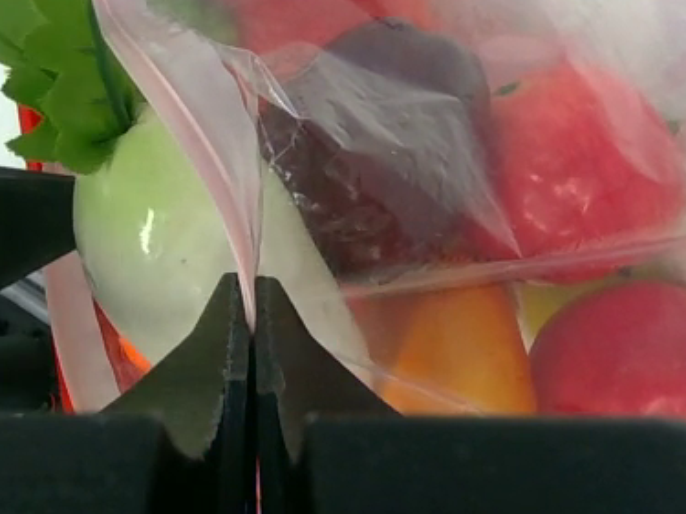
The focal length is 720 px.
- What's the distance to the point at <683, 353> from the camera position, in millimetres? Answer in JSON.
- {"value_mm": 250}
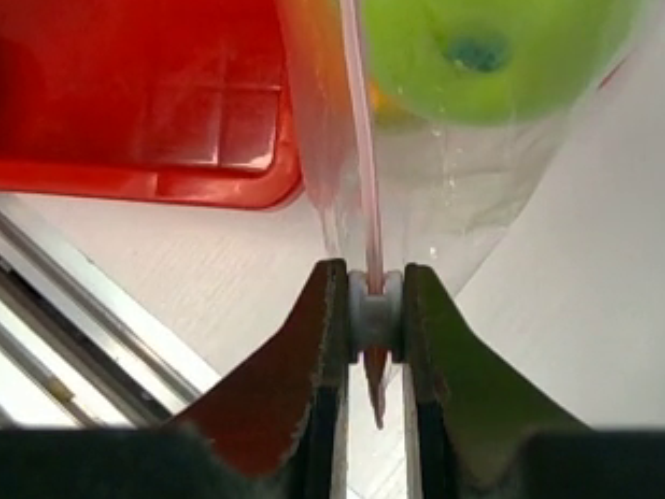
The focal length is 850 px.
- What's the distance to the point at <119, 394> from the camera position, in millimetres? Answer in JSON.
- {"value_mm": 419}
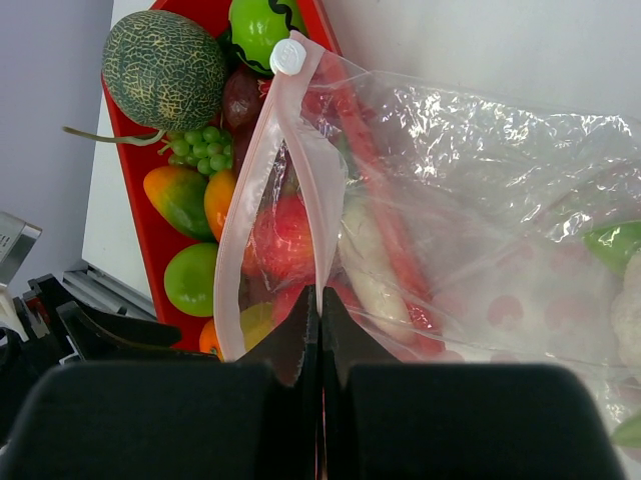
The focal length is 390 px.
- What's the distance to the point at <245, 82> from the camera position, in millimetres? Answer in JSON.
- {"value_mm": 385}
